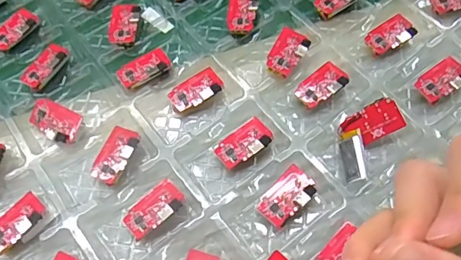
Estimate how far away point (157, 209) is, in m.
0.260
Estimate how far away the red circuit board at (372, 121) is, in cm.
28.1
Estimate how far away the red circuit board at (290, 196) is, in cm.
26.7
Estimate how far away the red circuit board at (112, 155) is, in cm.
27.9
